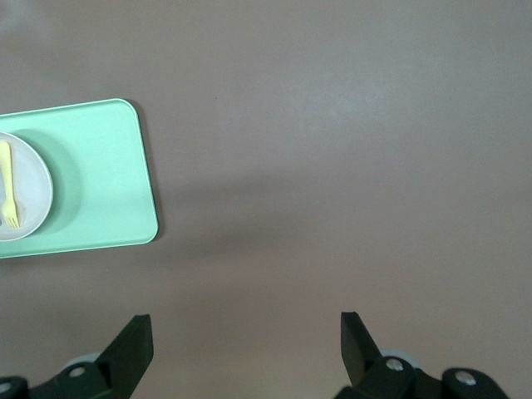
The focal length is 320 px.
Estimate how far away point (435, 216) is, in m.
0.564
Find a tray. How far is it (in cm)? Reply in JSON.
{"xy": [89, 145], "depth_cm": 58.2}
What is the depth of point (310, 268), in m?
0.598
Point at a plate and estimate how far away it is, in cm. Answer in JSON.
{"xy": [32, 179], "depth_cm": 59.9}
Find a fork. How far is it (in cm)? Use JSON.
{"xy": [8, 208], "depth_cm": 60.5}
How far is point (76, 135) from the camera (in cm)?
58.0
